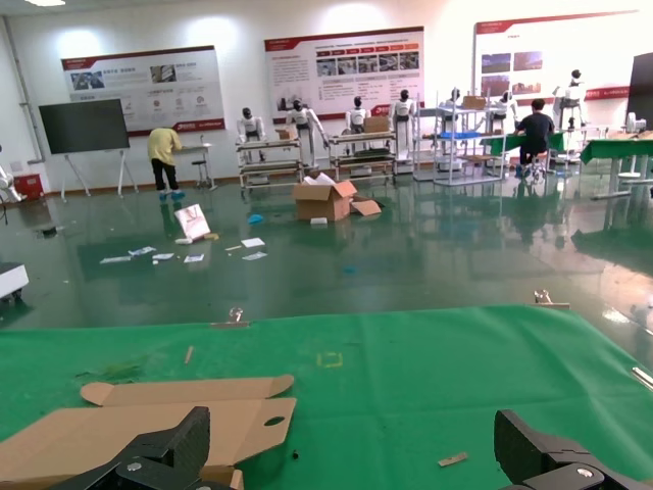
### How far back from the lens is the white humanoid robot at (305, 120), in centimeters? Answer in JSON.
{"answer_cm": 665.8}

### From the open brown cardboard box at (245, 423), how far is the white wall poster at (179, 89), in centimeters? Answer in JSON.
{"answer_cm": 689.6}

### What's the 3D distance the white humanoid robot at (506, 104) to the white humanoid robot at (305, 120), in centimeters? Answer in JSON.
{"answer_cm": 315.0}

